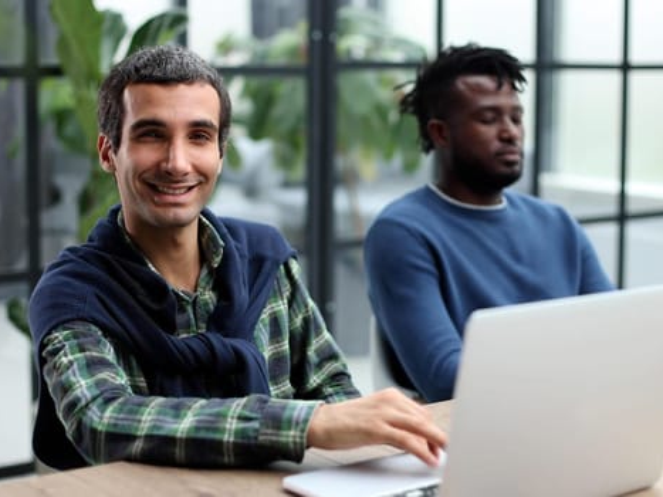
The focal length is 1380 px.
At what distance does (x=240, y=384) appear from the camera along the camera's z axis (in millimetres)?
1919

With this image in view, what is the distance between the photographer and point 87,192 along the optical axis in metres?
3.38

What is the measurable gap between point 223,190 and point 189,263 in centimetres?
178

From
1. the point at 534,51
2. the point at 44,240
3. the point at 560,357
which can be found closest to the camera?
the point at 560,357

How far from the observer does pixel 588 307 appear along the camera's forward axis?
4.51ft

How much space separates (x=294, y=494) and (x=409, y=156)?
2570 millimetres

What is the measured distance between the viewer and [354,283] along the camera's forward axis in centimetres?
396

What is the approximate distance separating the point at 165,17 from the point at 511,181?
3.26ft

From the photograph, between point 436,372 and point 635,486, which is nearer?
point 635,486

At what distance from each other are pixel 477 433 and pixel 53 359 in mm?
653

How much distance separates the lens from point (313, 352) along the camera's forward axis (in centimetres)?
212

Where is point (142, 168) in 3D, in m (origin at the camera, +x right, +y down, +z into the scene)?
(-0.26, -0.11, 1.87)

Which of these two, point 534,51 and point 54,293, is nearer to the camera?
point 54,293

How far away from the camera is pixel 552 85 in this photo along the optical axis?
174 inches

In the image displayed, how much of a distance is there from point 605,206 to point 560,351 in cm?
334

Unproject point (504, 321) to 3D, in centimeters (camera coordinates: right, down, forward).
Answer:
(16, 7, 130)

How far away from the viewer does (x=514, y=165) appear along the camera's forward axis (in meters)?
2.80

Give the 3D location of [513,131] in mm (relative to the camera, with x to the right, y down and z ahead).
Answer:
(372, -240, 2807)

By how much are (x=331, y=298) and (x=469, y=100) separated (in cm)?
120

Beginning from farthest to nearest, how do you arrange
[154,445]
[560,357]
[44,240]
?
[44,240], [154,445], [560,357]

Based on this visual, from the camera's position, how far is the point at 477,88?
2.83 metres

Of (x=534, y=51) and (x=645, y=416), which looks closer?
(x=645, y=416)

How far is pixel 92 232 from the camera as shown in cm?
193
